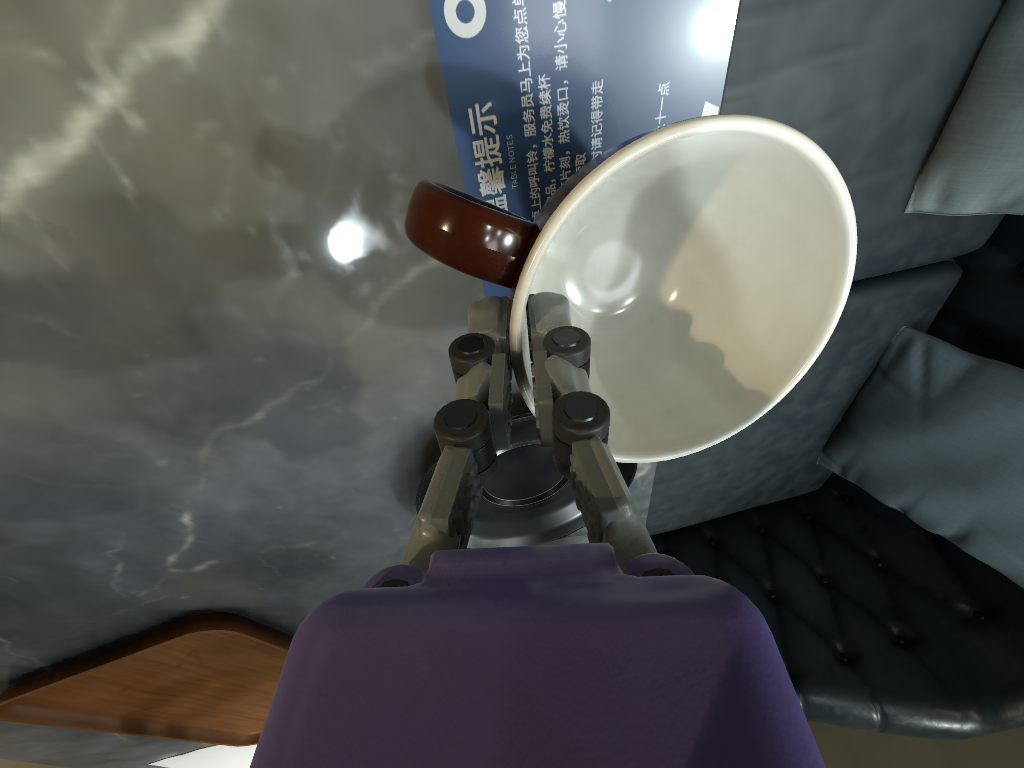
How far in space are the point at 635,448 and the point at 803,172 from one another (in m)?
0.10

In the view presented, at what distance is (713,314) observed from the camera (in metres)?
0.17

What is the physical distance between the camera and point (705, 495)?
1072 mm

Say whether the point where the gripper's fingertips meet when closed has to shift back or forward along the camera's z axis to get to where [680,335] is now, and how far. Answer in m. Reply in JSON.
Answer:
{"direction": "forward", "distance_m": 0.051}

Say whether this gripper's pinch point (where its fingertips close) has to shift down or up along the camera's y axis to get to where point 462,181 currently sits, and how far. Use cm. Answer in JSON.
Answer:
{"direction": "up", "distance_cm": 7.0}

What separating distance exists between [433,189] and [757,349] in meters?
0.13

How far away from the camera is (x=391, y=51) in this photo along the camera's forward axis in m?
0.14

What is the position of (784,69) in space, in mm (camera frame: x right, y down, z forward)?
(294, -340, 462)

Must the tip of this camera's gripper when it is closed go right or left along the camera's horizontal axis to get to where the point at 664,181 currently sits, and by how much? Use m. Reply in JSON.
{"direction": "right", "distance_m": 0.051}

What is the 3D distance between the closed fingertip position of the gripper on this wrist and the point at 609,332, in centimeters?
7.2

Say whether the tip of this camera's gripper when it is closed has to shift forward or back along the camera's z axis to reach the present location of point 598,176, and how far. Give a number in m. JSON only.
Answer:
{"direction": "back", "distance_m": 0.030}

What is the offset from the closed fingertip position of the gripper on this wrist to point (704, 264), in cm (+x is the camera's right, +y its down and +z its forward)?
(7.4, -3.5, 4.1)

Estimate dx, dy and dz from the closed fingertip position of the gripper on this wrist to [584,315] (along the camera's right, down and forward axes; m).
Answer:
(0.029, -0.017, 0.056)

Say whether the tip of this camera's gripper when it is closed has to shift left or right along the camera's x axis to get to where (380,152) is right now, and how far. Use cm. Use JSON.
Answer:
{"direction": "left", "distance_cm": 5.2}

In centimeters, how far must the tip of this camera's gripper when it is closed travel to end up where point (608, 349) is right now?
6.9

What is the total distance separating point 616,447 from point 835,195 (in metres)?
0.10

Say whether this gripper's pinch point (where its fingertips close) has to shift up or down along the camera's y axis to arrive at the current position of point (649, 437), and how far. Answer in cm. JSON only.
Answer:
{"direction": "down", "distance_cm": 3.2}

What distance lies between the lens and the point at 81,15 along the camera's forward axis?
12.4 cm

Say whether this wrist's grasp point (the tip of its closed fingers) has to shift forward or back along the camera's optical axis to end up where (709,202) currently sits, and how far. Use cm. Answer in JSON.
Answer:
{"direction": "forward", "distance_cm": 2.3}

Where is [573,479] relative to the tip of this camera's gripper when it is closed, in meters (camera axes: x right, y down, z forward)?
(0.011, 0.034, -0.034)
